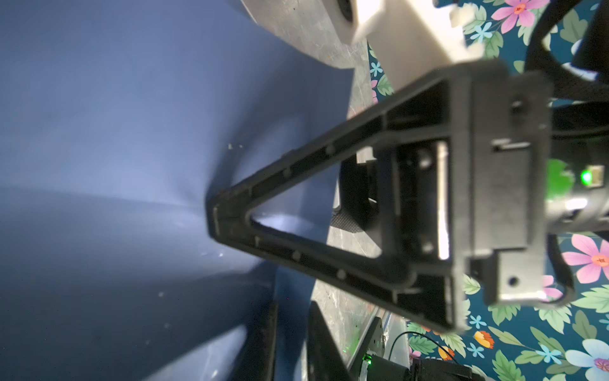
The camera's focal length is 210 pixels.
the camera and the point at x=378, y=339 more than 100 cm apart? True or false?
false
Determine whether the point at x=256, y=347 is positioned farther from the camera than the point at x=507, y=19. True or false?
false
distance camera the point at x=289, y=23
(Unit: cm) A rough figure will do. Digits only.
24
